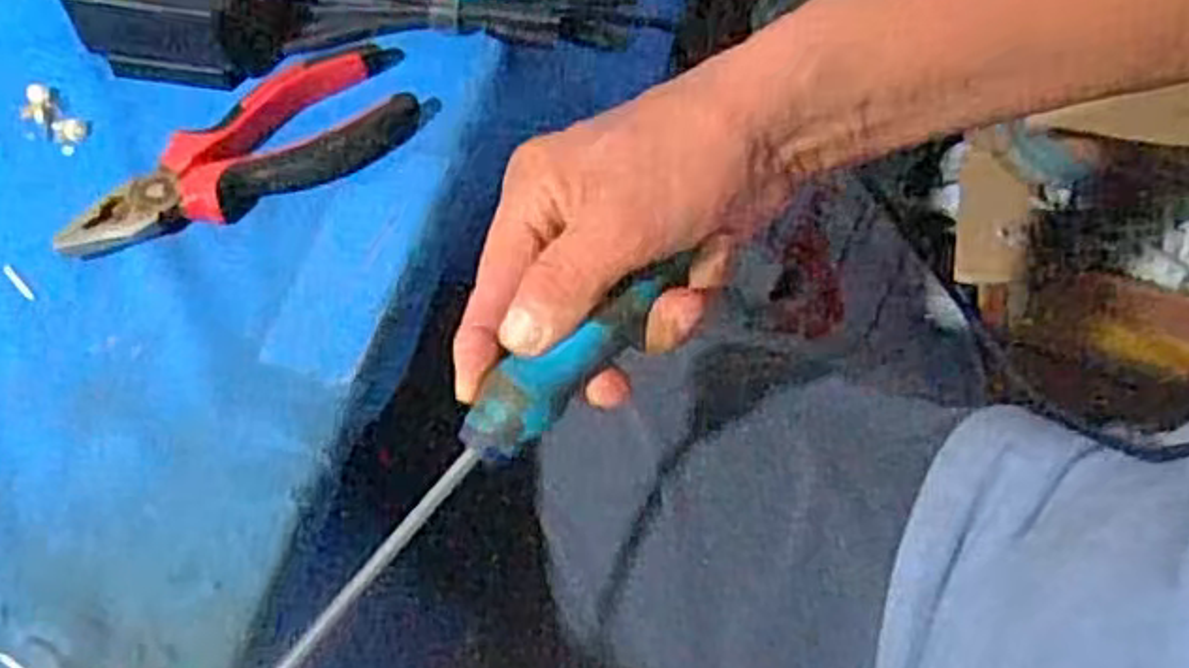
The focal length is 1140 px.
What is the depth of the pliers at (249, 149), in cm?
48.7
